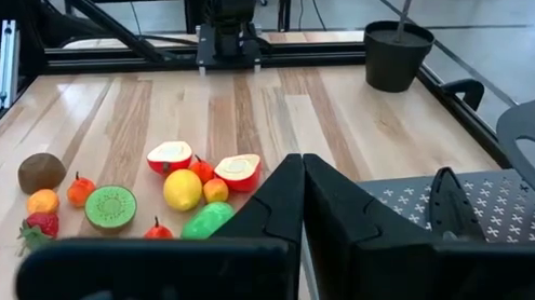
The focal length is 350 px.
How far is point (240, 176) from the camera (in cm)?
41.0
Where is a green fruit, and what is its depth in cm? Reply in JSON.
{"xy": [111, 203], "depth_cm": 37.0}
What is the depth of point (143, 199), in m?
0.42
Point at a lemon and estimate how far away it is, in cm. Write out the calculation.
Pixel: (184, 183)
Endpoints: (182, 169), (182, 210)
Apparent size = 210 - 169 = 41 px
Real size: about 4.6 cm
Distance = focal length * real size / apparent size = 350 * 4.6 / 41 = 39.3 cm
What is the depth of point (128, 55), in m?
0.69
